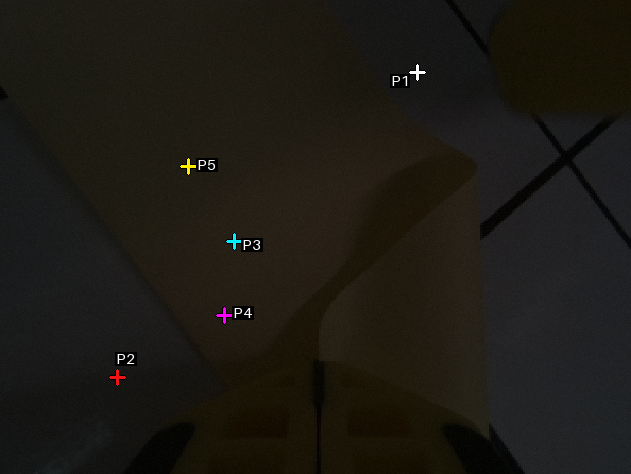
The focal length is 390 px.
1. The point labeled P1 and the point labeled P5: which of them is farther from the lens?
point labeled P1
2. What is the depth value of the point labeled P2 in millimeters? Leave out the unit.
84
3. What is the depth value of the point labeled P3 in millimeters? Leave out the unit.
100
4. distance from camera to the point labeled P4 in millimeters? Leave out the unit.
94
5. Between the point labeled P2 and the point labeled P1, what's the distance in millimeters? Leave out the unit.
132
